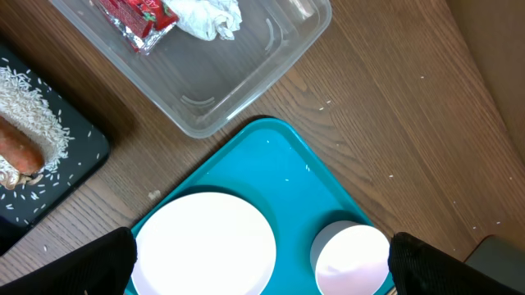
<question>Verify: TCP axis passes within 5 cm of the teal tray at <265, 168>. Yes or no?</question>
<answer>no</answer>
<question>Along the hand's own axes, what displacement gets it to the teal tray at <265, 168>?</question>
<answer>right by 0.2 cm / down by 11.2 cm / forward by 24.5 cm</answer>
